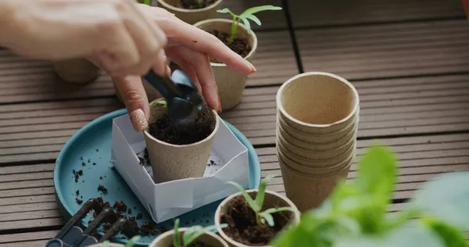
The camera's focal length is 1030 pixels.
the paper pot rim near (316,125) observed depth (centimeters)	92
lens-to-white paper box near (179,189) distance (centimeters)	99
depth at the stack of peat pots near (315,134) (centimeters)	93
